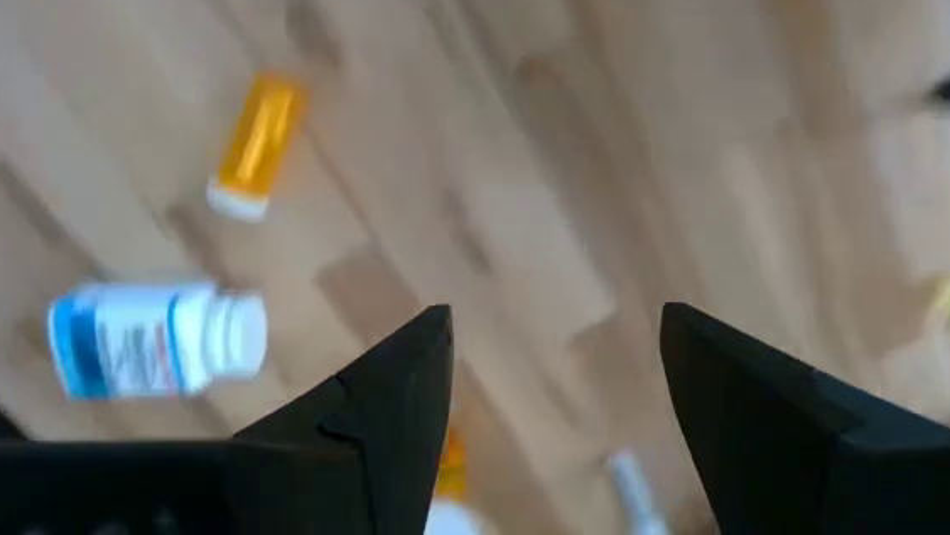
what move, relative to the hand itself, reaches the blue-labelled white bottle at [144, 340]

Left: 17.7 cm, down: 7.5 cm, forward: 11.6 cm.

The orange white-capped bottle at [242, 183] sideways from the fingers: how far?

Left: 13.7 cm.

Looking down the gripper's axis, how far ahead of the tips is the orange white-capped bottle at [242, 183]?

14.9 cm.

